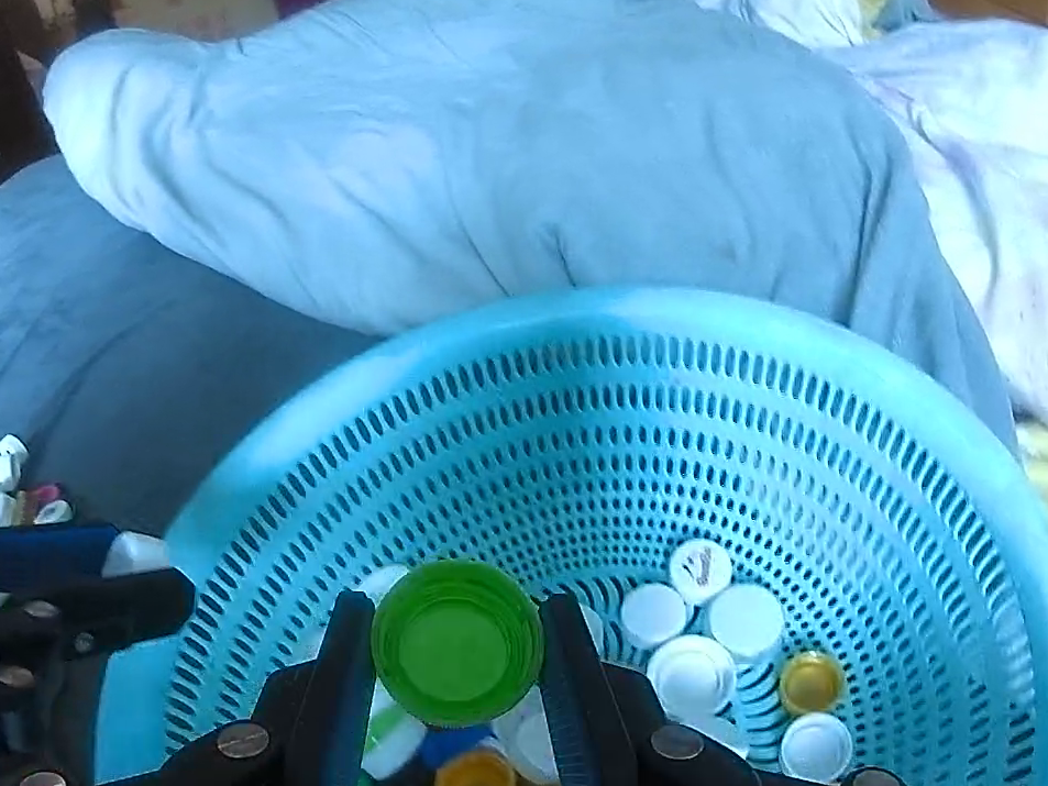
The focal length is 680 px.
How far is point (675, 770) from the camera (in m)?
0.070
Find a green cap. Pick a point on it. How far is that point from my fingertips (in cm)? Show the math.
Where the fingertips would meet: at (450, 625), depth ~ 12.9 cm
Green cap: at (458, 641), depth ~ 11.3 cm
Ahead = object depth - fingertip depth = 11.3 - 12.9 = -1.6 cm
Right of the fingertips ~ 0.1 cm
Down from the fingertips ~ -0.2 cm
Straight-line distance = sqrt(ahead**2 + right**2 + down**2) = sqrt((-1.6)**2 + 0.1**2 + (-0.2)**2) = 1.6 cm
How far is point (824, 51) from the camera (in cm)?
58.0
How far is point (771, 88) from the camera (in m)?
0.417
